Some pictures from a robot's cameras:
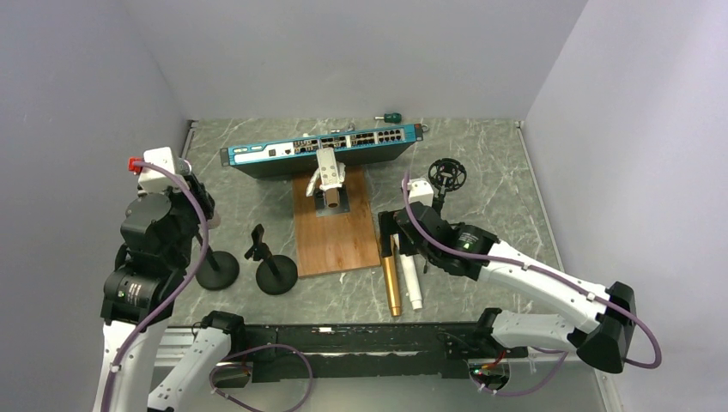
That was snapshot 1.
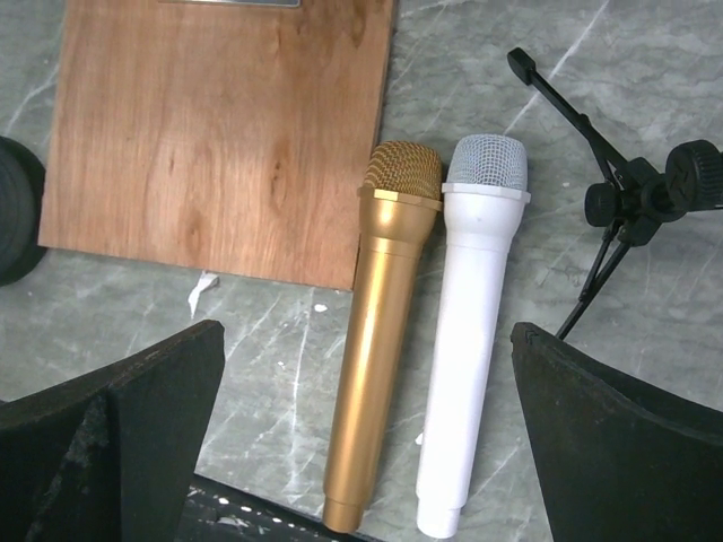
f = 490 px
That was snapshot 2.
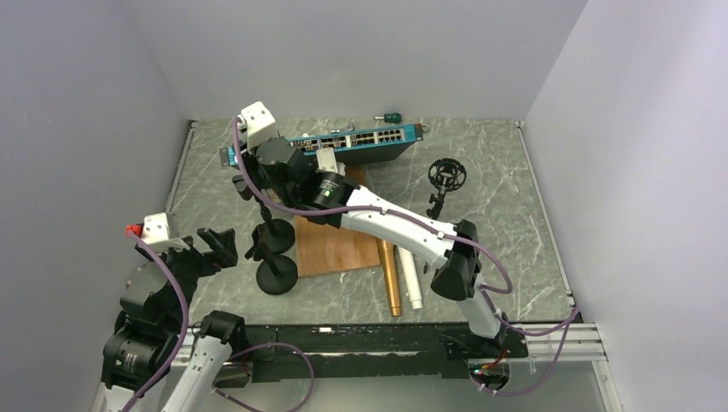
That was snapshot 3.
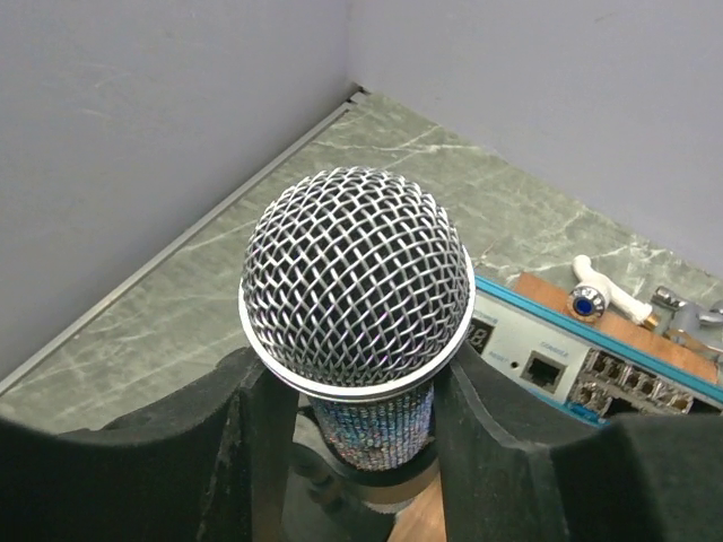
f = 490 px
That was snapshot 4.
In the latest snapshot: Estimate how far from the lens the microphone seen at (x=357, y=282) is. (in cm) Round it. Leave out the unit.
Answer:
10
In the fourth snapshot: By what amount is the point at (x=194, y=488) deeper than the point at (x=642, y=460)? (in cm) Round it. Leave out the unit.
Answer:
4
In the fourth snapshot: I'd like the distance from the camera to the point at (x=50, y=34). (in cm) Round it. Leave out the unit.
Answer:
39
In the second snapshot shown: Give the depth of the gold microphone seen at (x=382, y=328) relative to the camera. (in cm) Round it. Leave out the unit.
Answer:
28
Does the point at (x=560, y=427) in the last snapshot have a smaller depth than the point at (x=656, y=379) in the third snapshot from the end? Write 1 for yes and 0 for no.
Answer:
1
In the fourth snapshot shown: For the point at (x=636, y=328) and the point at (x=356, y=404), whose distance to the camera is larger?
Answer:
point at (x=636, y=328)
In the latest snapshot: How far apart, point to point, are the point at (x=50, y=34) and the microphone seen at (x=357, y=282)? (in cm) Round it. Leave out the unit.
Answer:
42
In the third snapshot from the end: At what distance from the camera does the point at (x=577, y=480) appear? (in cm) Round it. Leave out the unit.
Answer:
10
